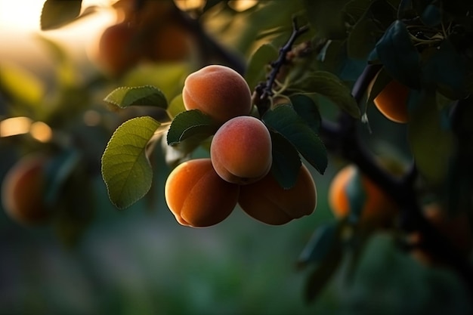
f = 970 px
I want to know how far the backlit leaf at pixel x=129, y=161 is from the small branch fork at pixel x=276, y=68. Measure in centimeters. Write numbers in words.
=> Twelve centimetres
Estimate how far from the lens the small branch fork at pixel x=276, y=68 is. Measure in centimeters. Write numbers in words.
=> Sixty-nine centimetres
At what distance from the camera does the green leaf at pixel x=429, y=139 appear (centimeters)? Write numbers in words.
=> Seventy-two centimetres
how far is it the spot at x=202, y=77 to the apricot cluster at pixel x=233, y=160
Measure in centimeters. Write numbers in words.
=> Seven centimetres
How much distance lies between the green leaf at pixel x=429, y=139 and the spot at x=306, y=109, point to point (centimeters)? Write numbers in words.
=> Ten centimetres
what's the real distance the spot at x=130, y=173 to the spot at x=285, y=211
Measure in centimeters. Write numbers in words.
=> Eleven centimetres
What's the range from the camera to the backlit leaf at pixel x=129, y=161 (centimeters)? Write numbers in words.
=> Sixty-five centimetres
